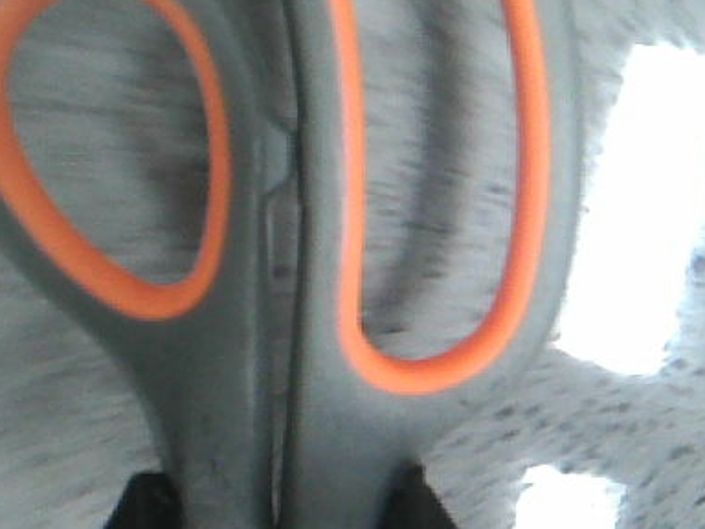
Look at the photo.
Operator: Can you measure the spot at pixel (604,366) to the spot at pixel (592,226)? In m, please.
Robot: 0.024 meters.
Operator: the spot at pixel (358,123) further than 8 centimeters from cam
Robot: Yes.
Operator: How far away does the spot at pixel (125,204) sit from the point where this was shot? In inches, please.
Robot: 6.1 inches.
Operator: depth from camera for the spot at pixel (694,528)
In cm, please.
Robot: 16.0 centimeters.
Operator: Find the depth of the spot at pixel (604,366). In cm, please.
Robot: 15.6 centimeters.
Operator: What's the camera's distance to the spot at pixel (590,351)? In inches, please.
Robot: 6.1 inches.
